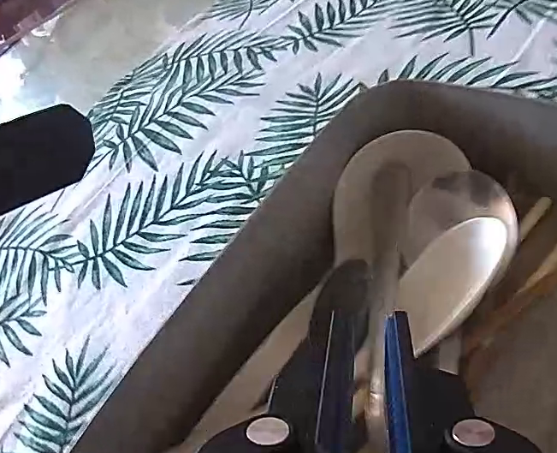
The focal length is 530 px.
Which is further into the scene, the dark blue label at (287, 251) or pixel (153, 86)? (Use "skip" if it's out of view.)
skip

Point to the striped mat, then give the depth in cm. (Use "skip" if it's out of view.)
skip

I need to know which of the tray at (499, 100) and pixel (296, 405) is farther from the camera. (Use "skip" if it's out of view.)
The tray at (499, 100).

Find any spoons. Give the pixel, then the depth in cm. (Use "skip" if it's out of view.)
(455, 256), 17.1 cm

